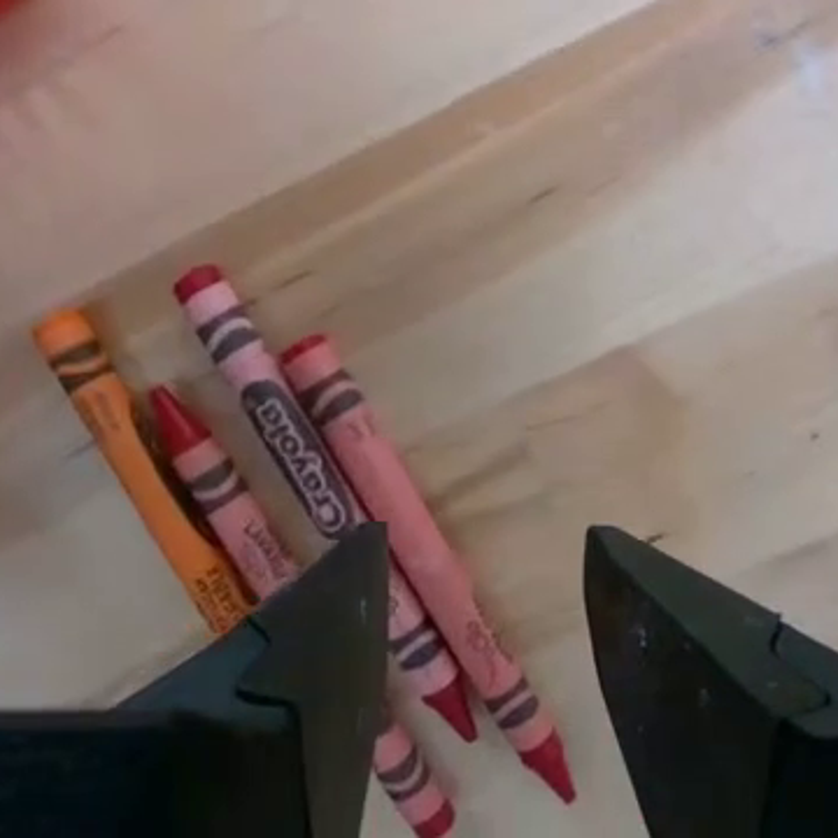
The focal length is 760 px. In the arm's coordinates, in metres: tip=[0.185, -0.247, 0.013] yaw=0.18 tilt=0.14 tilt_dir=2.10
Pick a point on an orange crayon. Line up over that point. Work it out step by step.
Orange crayon: at (66, 336)
Where the gripper would land: (486, 511)
Gap right in the image ≈ -0.070 m
Gap up in the image ≈ 0.030 m
Image right, in the arm's axes = (cos(yaw), sin(yaw)) = (cos(0.18), sin(0.18)) = (0.984, 0.179)
Image up, in the arm's axes = (-sin(yaw), cos(yaw)) = (-0.179, 0.984)
Move = gap right × image right + gap up × image up = -0.070 × (0.984, 0.179) + 0.030 × (-0.179, 0.984) = (-0.074, 0.017) m
Goal = tip + move = (0.185, -0.247) + (-0.074, 0.017) = (0.111, -0.230) m
Distance to move = √((-0.074)² + 0.017²) = 0.076 m
Lined up to begin with (within 0.02 m)? 0.076 ≥ 0.02, so no
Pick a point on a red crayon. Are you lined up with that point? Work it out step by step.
Red crayon: at (324, 385)
Where the gripper would land: (486, 511)
Gap right in the image ≈ -0.026 m
Gap up in the image ≈ 0.022 m
Image right, in the arm's axes = (cos(yaw), sin(yaw)) = (cos(0.18), sin(0.18)) = (0.984, 0.179)
Image up, in the arm's axes = (-sin(yaw), cos(yaw)) = (-0.179, 0.984)
Move = gap right × image right + gap up × image up = -0.026 × (0.984, 0.179) + 0.022 × (-0.179, 0.984) = (-0.030, 0.017) m
Goal = tip + move = (0.185, -0.247) + (-0.030, 0.017) = (0.155, -0.230) m
Distance to move = √((-0.030)² + 0.017²) = 0.034 m
Lined up (within 0.02 m)? 0.034 ≥ 0.02, so no
